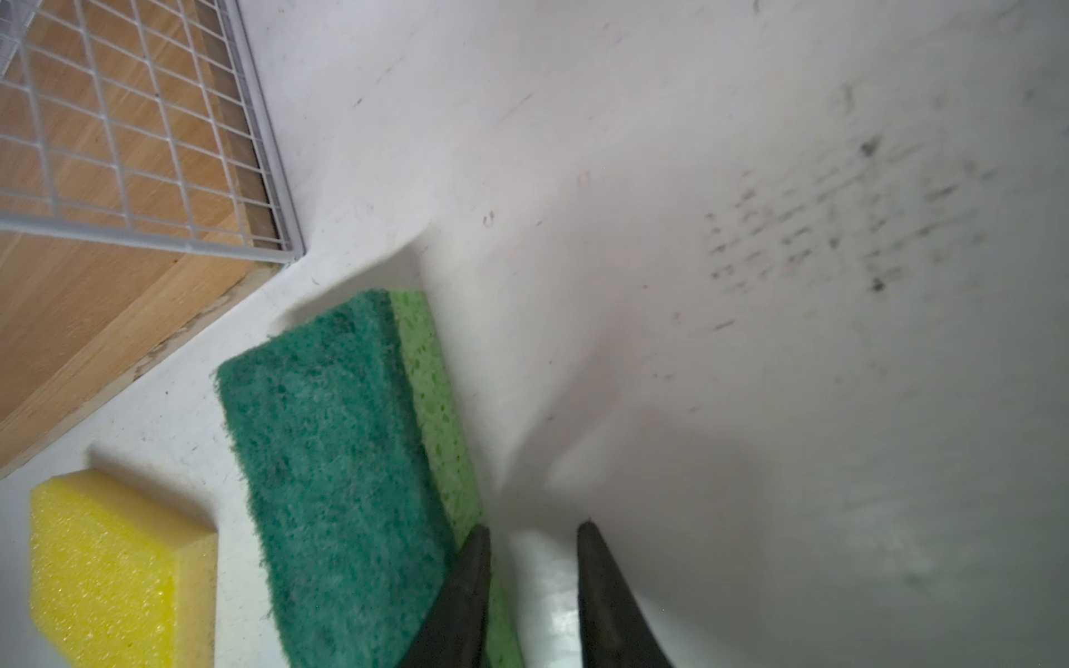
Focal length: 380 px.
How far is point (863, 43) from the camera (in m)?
0.070
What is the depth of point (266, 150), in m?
0.128
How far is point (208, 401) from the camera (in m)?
0.148
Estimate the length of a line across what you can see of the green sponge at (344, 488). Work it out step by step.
Actual size ≈ 6.3 cm
Opposite edges: (251, 512), (467, 457)
Size in pixels = √((467 - 251)² + (512 - 457)²) = 223 px
